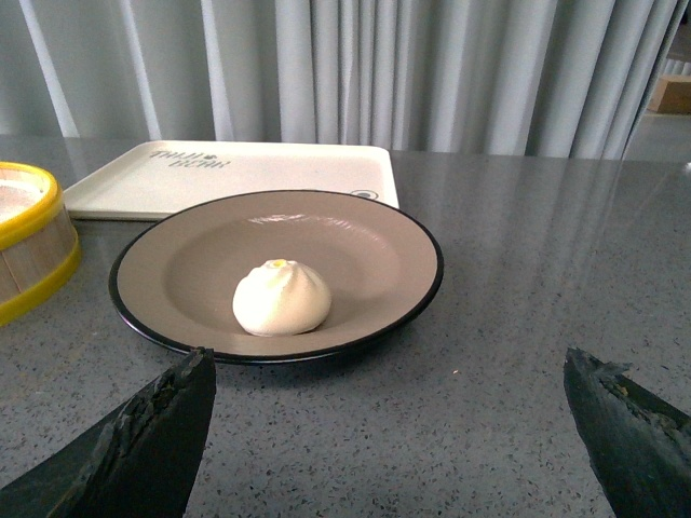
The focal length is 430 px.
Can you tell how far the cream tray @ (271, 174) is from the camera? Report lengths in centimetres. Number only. 60.2
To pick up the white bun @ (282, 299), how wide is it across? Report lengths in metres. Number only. 0.056
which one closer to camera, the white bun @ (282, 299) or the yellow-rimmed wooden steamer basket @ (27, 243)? white bun
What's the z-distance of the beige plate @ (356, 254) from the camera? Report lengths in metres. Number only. 0.354
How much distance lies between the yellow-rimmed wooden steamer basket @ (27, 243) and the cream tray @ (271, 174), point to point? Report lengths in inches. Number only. 13.2
